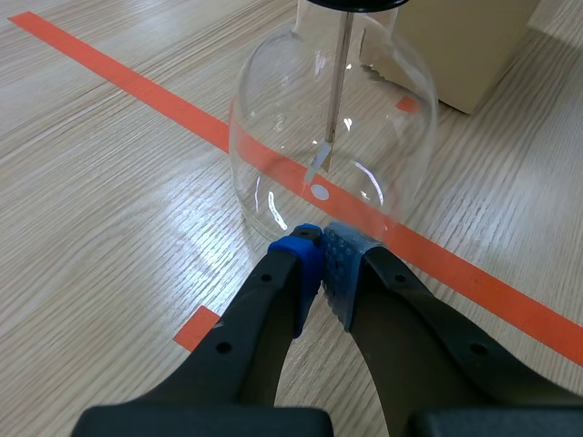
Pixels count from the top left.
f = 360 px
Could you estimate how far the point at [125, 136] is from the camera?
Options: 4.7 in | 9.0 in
9.0 in
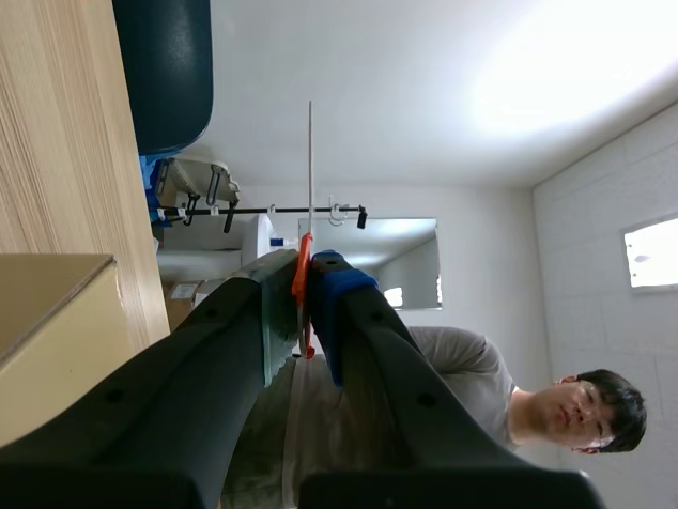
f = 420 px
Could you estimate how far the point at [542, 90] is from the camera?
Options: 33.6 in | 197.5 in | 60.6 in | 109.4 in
60.6 in
